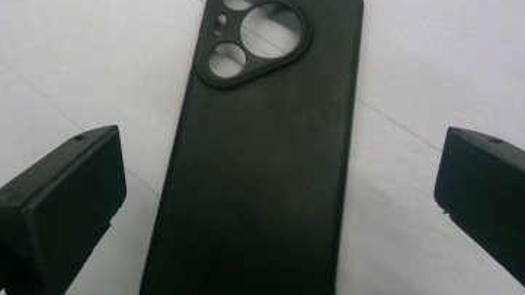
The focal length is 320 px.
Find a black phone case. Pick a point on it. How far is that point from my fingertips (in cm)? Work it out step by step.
Where the fingertips would meet: pixel (274, 144), depth ≈ 11.2 cm
Black phone case: pixel (246, 234), depth ≈ 13.0 cm
Forward = object depth − fingertip depth = 13.0 − 11.2 = 1.8 cm
Right of the fingertips ≈ -1.0 cm
Down from the fingertips ≈ 3.9 cm
Straight-line distance = √(forward² + right² + down²) = √(1.8² + (-1.0)² + 3.9²) = 4.4 cm
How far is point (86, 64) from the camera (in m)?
0.167
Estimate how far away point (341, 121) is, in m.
0.138
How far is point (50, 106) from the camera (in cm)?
16.4
